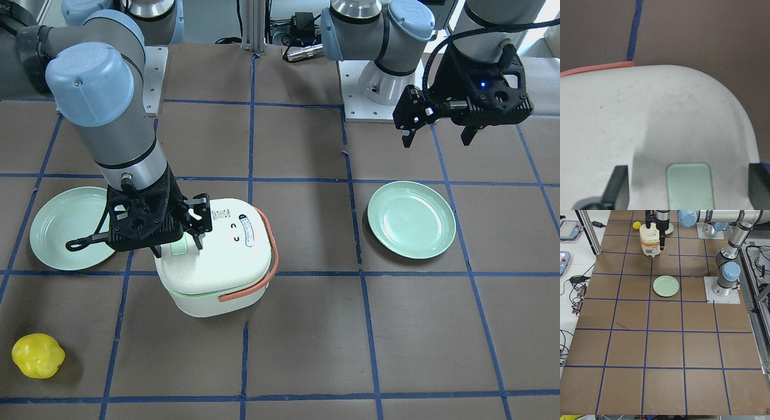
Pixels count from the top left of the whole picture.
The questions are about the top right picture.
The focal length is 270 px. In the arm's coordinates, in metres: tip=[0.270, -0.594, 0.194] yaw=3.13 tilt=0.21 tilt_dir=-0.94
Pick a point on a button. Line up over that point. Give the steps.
Button: at (689, 188)
Going straight down, the gripper lands at: (688, 172)
Error right in the image ≈ 0.001 m
Error up in the image ≈ -0.010 m
Image right, in the arm's axes = (cos(yaw), sin(yaw)) = (cos(3.13), sin(3.13)) = (-1.000, 0.012)
Image up, in the arm's axes = (-sin(yaw), cos(yaw)) = (-0.012, -1.000)
Move = error right × image right + error up × image up = 0.001 × (-1.000, 0.012) + (-0.010) × (-0.012, -1.000) = (-0.001, 0.010) m
Goal = tip + move = (0.270, -0.594) + (-0.001, 0.010) = (0.269, -0.584) m
Length of the move = √((-0.001)² + 0.010²) = 0.010 m
Lined up before moving (within 0.02 m)? 0.010 < 0.02, so yes
